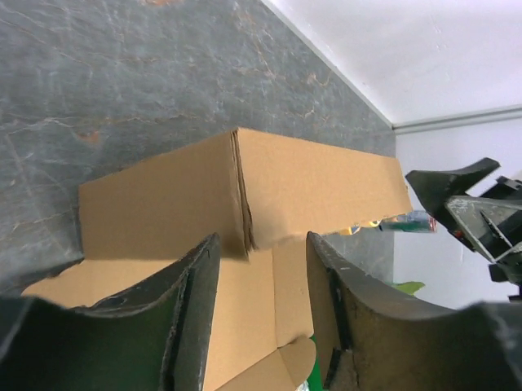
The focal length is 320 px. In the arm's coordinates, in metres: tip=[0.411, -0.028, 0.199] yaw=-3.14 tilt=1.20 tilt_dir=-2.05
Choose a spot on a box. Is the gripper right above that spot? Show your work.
Box: at (259, 189)
Where the gripper would land: (255, 237)
Offset right in the picture ≈ 0.007 m
Offset up in the picture ≈ 0.024 m
Picture right, in the arm's axes = (cos(yaw), sin(yaw)) = (cos(-3.14), sin(-3.14)) = (-1.000, -0.002)
Picture up, in the arm's axes = (-sin(yaw), cos(yaw)) = (0.002, -1.000)
Move = offset right × picture right + offset up × picture up = 0.007 × (-1.000, -0.002) + 0.024 × (0.002, -1.000) = (-0.007, -0.024) m
Goal = tip + move = (0.411, -0.028) + (-0.007, -0.024) = (0.404, -0.052) m
Distance to move = √((-0.007)² + (-0.024)²) = 0.025 m
Lined up (within 0.02 m)? 0.025 ≥ 0.02, so no
